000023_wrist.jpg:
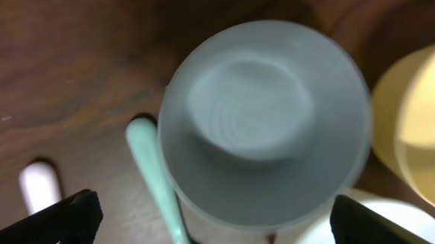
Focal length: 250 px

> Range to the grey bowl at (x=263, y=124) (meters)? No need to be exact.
about 0.18 m
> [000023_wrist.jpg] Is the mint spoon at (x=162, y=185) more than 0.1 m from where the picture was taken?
yep
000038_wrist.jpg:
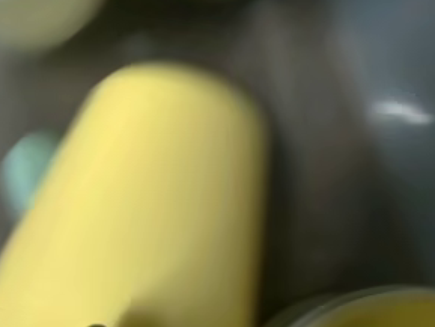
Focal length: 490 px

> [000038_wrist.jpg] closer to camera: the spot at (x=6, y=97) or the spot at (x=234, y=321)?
the spot at (x=234, y=321)
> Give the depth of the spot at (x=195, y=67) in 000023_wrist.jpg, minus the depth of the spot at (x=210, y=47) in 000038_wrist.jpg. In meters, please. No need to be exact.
-0.04 m
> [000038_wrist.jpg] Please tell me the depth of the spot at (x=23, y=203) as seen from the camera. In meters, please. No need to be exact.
about 0.18 m
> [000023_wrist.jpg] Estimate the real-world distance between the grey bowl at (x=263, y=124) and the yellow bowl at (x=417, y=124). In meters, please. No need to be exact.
about 0.12 m
